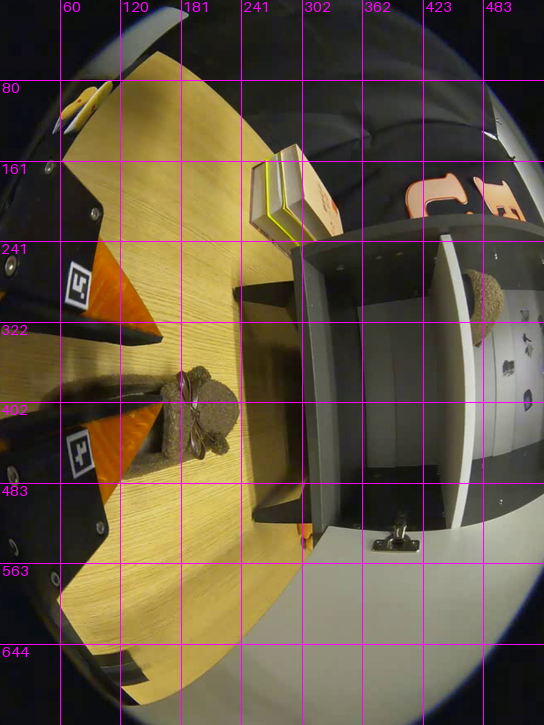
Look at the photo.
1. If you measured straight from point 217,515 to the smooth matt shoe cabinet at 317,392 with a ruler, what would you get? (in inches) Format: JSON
{"estimate_in": 4.8}
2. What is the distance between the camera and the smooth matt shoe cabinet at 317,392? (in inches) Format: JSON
{"estimate_in": 6.7}
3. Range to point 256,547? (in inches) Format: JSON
{"estimate_in": 8.0}
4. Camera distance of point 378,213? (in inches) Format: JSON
{"estimate_in": 23.3}
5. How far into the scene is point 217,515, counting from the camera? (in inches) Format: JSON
{"estimate_in": 6.7}
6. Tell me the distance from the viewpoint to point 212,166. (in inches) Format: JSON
{"estimate_in": 8.1}
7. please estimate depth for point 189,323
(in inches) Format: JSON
{"estimate_in": 6.8}
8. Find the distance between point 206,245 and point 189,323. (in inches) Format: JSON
{"estimate_in": 2.7}
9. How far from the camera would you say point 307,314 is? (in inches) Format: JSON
{"estimate_in": 6.7}
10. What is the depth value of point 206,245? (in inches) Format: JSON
{"estimate_in": 7.6}
